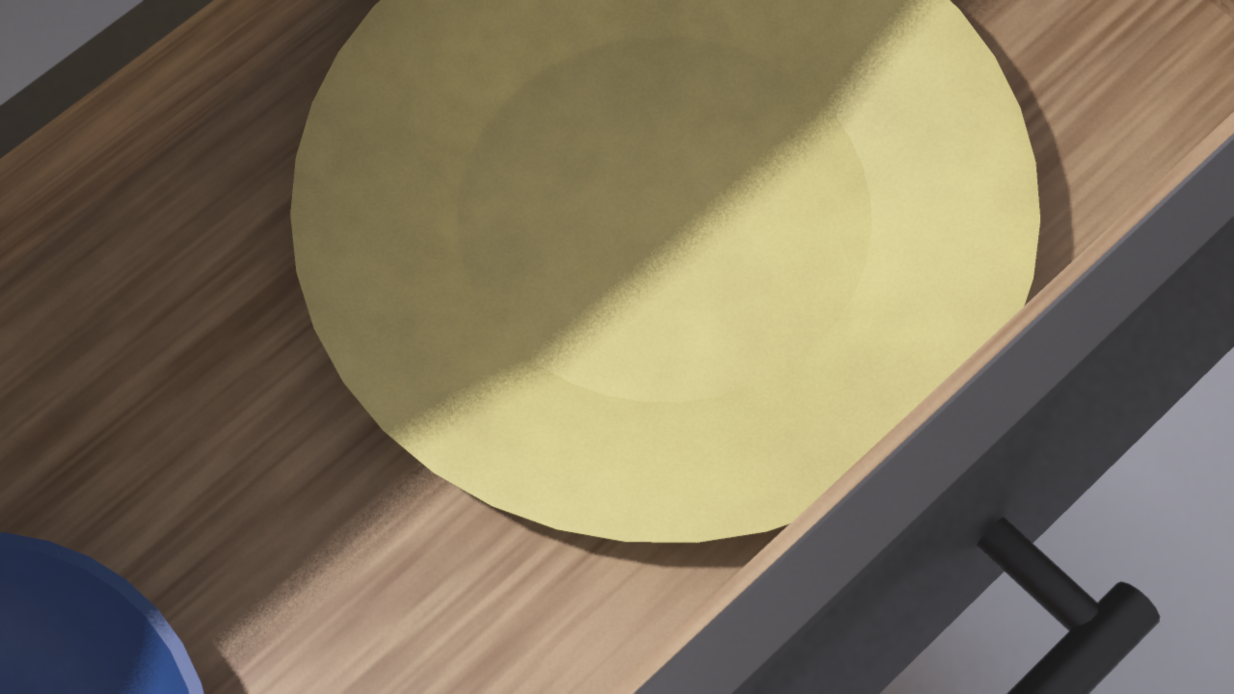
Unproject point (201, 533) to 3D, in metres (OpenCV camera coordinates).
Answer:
(-0.098, 0.044, 0.477)

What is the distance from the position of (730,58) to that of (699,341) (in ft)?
0.27

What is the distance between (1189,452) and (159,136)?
1.582ft

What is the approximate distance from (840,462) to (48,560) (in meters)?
0.18

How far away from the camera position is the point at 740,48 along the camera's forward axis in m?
0.53

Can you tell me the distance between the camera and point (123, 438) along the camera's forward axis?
1.598 ft

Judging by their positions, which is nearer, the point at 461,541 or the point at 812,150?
the point at 461,541

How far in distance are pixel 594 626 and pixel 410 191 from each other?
0.12 m

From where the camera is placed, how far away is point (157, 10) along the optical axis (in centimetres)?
36.3

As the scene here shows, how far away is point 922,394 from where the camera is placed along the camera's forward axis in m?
0.47

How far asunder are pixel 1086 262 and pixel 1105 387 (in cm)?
2.4

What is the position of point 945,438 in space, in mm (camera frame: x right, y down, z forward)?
(55, 15, 337)

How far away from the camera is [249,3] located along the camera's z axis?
0.50 meters

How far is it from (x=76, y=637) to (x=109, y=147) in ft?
0.41

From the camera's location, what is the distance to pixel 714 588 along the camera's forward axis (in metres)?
0.47

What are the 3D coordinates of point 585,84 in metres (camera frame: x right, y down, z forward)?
(-0.008, -0.068, 0.522)

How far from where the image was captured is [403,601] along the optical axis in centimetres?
46.9

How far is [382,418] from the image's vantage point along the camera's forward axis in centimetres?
47.1

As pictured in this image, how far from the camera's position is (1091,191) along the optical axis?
511 mm
